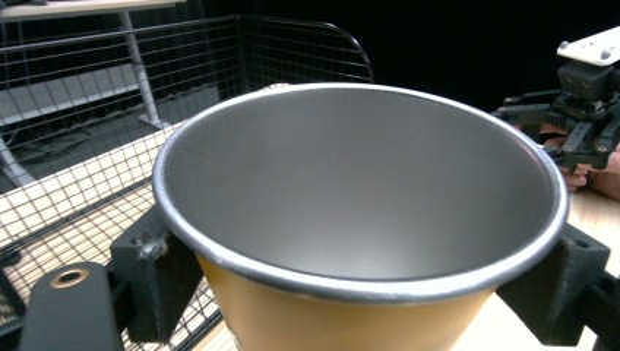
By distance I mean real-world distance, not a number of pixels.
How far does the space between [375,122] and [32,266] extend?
0.335 m

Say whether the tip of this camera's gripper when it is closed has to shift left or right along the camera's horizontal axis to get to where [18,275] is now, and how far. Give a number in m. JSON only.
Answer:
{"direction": "left", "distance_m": 0.258}

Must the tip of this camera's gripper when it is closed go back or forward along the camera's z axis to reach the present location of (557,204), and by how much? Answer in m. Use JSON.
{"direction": "back", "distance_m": 0.061}

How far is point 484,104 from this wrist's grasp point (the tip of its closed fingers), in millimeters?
594

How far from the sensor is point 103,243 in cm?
30.3

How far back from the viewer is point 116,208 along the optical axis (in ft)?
1.138

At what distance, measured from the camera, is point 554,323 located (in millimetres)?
66

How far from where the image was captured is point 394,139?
93mm

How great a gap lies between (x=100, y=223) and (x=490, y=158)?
1.207ft

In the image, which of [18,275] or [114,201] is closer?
[18,275]

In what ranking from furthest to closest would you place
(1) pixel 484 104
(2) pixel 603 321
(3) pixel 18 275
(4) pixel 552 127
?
(1) pixel 484 104
(4) pixel 552 127
(3) pixel 18 275
(2) pixel 603 321

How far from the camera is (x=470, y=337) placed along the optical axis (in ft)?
0.741

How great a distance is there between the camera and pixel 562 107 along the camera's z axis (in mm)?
322

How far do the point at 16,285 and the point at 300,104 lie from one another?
1.032 ft

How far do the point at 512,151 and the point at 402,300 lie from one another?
4.7 cm

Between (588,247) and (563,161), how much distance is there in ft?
0.958

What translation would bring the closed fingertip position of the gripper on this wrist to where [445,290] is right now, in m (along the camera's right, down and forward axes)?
(0.007, 0.007, -0.074)

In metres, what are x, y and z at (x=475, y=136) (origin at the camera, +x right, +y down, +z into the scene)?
(0.040, -0.009, 0.076)

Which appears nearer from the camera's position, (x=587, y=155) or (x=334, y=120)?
(x=334, y=120)

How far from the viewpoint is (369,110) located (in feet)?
0.303

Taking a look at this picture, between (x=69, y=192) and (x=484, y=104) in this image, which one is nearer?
(x=69, y=192)

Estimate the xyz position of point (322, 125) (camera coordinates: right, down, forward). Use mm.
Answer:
(4, -15, 94)

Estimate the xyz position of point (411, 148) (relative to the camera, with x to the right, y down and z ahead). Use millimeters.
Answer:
(29, -8, 91)

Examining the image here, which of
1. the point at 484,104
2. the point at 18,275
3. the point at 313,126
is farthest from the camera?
the point at 484,104

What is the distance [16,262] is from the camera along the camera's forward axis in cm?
28.0

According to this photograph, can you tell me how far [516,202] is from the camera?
6.4cm

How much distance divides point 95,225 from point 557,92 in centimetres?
50.8
